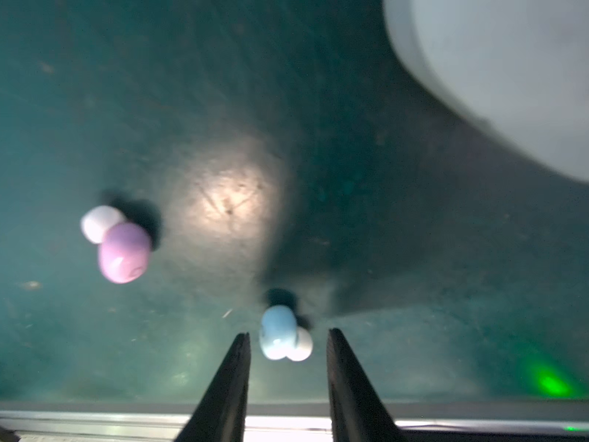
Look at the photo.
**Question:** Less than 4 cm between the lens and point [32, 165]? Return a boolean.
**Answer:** false

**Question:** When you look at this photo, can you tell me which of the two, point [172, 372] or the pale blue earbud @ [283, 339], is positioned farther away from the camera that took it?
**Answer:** point [172, 372]

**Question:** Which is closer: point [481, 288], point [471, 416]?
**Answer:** point [481, 288]

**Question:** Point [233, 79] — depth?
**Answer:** ~6.2 cm

